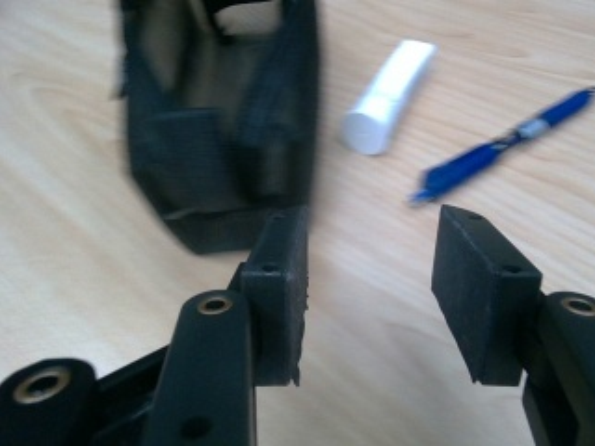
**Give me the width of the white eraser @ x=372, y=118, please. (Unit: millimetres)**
Somewhere near 21 mm.

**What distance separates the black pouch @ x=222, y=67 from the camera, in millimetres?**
Roughly 274 mm from the viewpoint.

